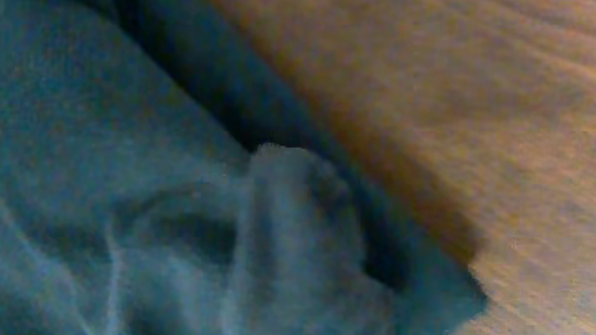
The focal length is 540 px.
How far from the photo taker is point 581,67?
0.463ft

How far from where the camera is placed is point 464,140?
0.508 feet

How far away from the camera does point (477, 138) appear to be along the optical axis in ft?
0.503

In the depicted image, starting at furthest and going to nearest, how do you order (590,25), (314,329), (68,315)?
(68,315), (590,25), (314,329)

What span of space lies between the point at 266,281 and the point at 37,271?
83 mm

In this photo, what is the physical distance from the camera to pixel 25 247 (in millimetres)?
162

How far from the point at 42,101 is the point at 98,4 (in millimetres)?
34

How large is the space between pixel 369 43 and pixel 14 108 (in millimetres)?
107

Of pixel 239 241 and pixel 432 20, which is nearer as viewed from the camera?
pixel 239 241

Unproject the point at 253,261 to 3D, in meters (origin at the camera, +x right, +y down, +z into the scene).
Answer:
(-0.010, 0.022, 0.124)

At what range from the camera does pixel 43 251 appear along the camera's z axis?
0.518 feet

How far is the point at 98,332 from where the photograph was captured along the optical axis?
0.150 m

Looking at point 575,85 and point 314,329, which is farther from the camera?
point 575,85

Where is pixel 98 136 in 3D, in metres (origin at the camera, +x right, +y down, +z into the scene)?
(-0.055, -0.008, 0.151)

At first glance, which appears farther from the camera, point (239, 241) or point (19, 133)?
point (19, 133)

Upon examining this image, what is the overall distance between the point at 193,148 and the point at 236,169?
1.4 cm

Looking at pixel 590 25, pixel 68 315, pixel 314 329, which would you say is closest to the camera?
pixel 314 329

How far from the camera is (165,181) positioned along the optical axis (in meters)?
0.145

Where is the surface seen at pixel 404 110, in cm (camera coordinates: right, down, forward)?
(3.2, -1.7, 16.2)

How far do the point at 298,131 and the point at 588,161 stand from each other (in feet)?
0.261

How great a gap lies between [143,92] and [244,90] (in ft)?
0.105

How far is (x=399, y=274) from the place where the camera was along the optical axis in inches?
5.40

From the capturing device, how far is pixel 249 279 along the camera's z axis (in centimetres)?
12.2
